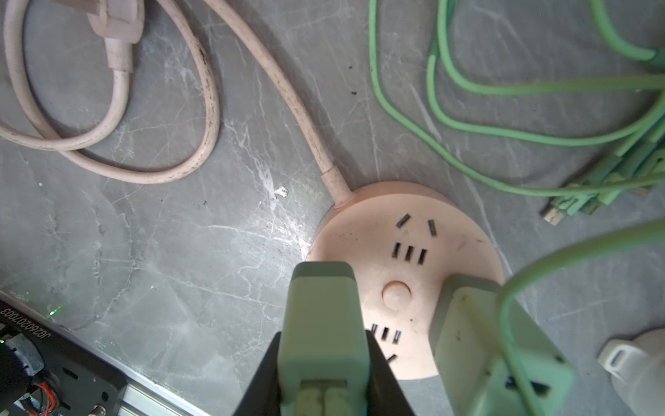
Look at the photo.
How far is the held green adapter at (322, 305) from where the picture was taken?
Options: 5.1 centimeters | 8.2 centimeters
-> 8.2 centimeters
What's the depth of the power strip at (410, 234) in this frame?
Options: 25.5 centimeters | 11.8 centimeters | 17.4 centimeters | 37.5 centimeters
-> 11.8 centimeters
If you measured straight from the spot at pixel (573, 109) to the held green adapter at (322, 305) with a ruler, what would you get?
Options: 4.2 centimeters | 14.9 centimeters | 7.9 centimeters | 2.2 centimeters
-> 14.9 centimeters
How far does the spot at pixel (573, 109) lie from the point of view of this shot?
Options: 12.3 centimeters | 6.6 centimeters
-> 12.3 centimeters
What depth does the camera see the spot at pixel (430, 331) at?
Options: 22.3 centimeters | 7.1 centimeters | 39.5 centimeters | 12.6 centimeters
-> 12.6 centimeters
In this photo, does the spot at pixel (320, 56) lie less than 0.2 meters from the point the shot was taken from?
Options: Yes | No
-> Yes
